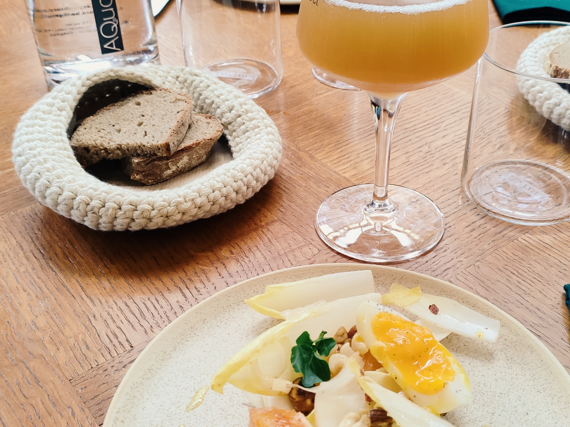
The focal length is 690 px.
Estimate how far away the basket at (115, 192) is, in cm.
44.8
